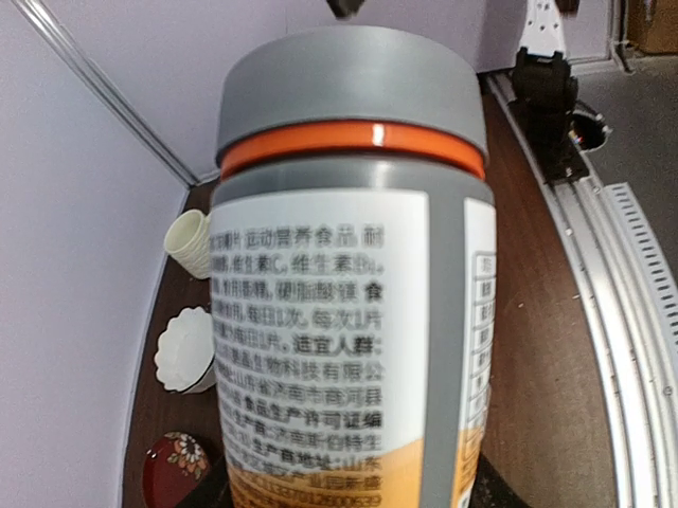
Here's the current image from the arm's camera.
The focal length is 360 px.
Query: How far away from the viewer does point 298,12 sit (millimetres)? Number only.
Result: 510
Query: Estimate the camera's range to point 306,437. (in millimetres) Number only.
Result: 49
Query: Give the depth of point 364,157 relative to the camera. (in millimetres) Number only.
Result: 49
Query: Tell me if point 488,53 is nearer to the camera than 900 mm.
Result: Yes.
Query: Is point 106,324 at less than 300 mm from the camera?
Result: No.
